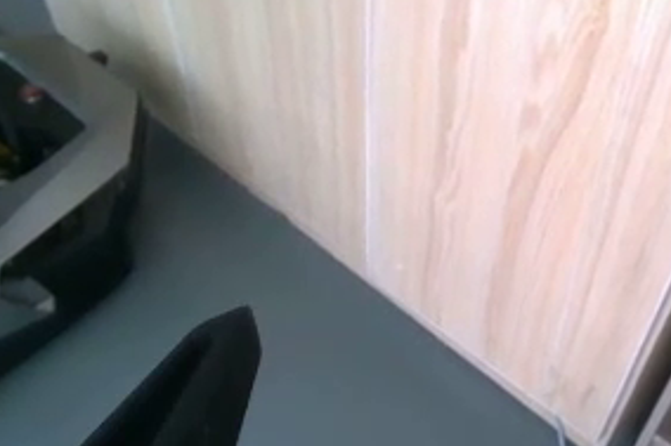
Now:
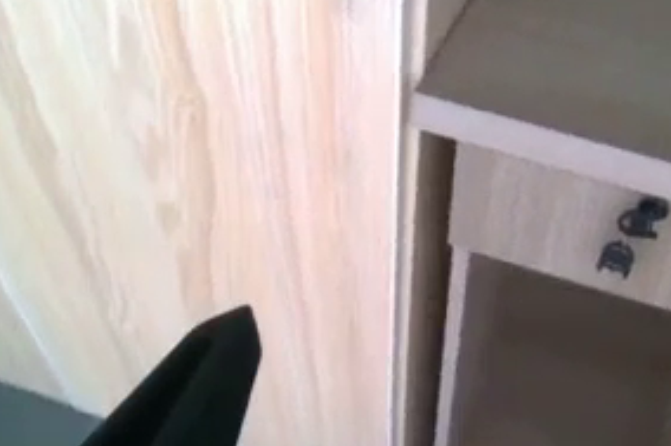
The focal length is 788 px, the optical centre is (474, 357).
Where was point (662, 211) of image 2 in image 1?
out of view
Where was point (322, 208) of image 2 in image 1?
[665, 137]
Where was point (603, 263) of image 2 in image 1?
out of view
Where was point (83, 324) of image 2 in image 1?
[412, 200]
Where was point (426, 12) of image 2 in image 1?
out of view
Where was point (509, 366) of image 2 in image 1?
out of view
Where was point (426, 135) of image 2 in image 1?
out of view
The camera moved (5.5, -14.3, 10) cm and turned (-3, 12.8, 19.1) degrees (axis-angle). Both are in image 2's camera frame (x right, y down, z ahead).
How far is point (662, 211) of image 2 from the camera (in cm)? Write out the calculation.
In image 1: out of view, so can't triangulate
Depth: about 55.3 cm
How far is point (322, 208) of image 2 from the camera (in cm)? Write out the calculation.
In image 1: (665, 137)
Lens distortion: small
Without the rotation = (665, 137) rotated by (3, -12.8, -19.1) degrees = (402, 75)
Shift in y = 75 - 208 = -133 px
Pixels from centre = 75 - 357 = -282 px
Depth = (focal length * move down - pixels from centre * move ahead) / shift = (788 * (-14.3) - (-282) * 10) / (-133) = (-11268.4 - (-2820)) / (-133) = -8448.4 / (-133) = 63.5 cm
